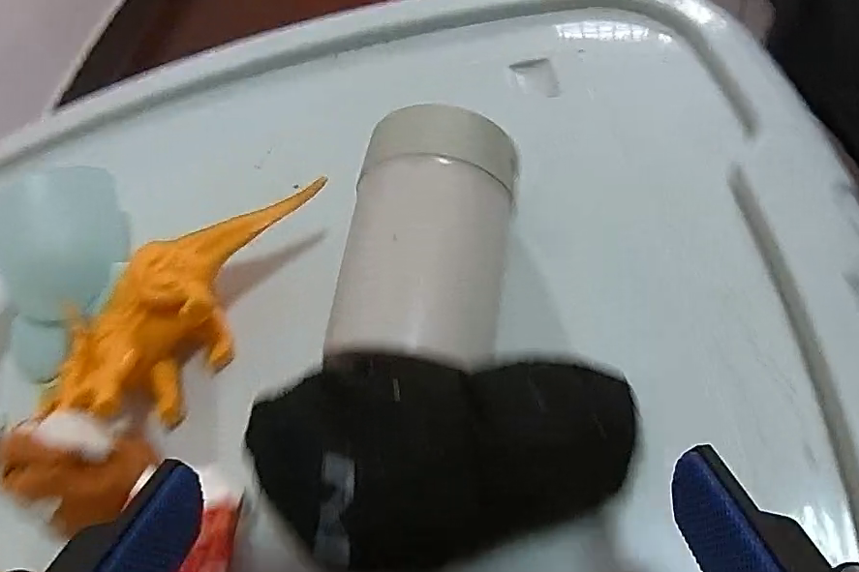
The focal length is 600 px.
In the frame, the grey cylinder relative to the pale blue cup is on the right.
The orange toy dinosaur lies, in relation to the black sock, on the left side of it in the image.
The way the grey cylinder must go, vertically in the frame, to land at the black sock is down.
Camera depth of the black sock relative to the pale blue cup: closer.
